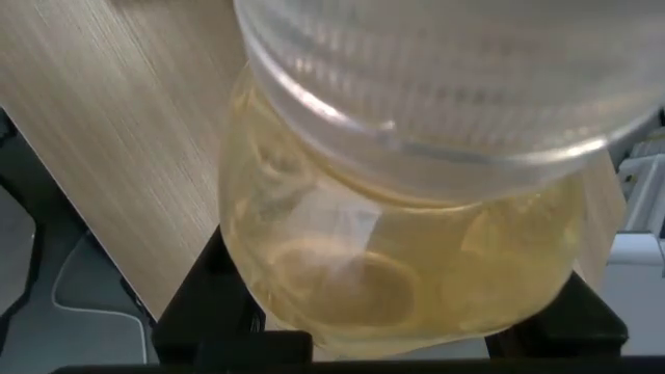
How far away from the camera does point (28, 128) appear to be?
11.18 inches

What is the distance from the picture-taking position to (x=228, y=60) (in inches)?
15.98

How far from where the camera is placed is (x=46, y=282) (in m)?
0.836

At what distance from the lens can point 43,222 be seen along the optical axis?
2.758ft
